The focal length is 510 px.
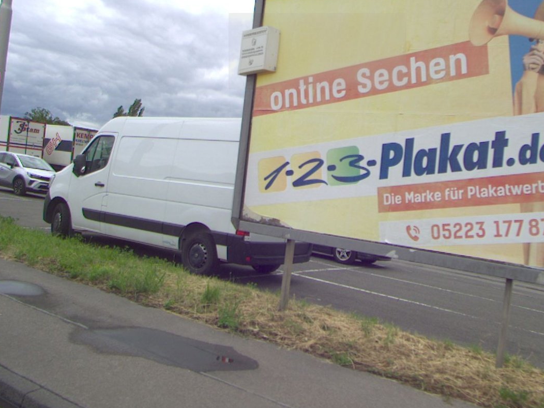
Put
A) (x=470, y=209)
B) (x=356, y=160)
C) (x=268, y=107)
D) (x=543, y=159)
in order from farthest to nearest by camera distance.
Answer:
(x=268, y=107), (x=356, y=160), (x=470, y=209), (x=543, y=159)

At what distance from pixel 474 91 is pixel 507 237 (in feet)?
4.32

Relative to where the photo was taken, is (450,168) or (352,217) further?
(352,217)

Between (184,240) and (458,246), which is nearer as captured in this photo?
(458,246)

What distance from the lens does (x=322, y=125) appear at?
5.48m

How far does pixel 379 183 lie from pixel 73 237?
19.1 ft

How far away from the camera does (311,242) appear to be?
5.47 metres

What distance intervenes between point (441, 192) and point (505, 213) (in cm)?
61

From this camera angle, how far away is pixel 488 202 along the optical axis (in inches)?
179

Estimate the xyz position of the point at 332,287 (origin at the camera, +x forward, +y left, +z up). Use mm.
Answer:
(8636, -1028, -1368)

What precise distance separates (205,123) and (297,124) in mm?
2911

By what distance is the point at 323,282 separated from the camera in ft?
29.7

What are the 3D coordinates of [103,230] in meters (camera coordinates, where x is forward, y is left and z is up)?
(9.27, 3.00, -0.45)

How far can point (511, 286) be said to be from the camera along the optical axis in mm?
4456

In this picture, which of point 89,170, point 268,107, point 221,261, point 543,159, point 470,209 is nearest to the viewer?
point 543,159

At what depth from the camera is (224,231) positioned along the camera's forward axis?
7.63 metres

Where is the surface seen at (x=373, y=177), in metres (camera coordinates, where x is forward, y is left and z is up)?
(5.15, -1.04, 0.26)

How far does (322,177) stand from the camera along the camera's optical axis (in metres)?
5.48

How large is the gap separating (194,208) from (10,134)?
106 ft

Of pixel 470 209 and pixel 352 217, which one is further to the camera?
pixel 352 217

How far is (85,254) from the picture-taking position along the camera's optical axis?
7.04 metres

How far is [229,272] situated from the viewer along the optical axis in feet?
28.7

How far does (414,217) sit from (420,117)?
949 mm
